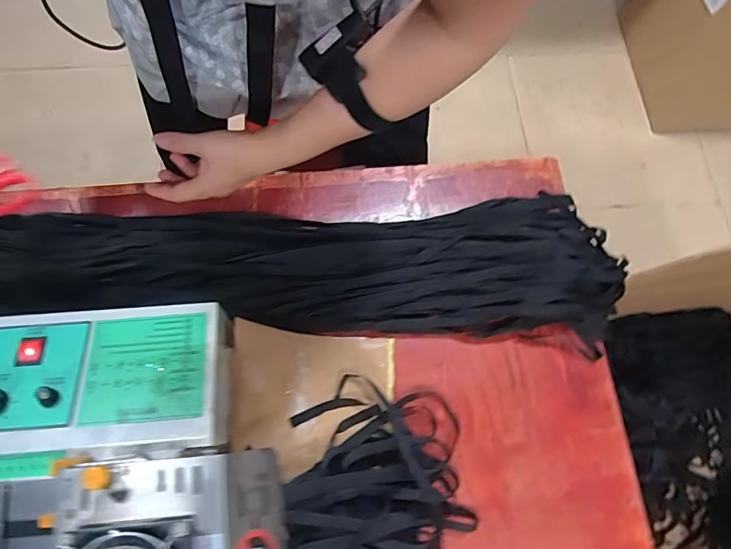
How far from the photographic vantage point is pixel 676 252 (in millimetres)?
1333

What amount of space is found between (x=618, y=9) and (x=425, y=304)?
4.360 feet

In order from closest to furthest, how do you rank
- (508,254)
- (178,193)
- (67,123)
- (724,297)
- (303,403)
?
(178,193), (303,403), (508,254), (724,297), (67,123)

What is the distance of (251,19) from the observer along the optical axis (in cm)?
48.4

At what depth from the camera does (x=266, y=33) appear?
49.3 cm

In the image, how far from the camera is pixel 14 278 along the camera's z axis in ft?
1.80

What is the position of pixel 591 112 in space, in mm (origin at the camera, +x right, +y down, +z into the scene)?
(615, -447, 1392)

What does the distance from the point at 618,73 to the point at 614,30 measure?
13.6 centimetres

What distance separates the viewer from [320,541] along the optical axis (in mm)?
493

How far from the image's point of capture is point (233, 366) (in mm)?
505

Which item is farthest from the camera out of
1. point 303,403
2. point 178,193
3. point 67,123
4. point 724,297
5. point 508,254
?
point 67,123

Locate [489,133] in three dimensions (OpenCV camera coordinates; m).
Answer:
(0.325, -0.379, 1.318)

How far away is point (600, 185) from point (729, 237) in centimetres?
34.4

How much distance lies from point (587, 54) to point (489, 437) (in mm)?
1238

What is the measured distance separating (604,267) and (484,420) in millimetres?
254

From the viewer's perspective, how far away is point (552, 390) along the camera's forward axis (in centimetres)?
63.3

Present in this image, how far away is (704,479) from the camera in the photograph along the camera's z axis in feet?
3.52

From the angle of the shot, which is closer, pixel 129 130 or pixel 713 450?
pixel 713 450

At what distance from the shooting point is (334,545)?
1.624 feet

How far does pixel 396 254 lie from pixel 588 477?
36.0cm

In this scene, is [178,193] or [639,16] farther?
[639,16]

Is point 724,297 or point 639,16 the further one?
point 639,16

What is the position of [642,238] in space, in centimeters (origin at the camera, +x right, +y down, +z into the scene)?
(71.9, -9.4, 133.4)
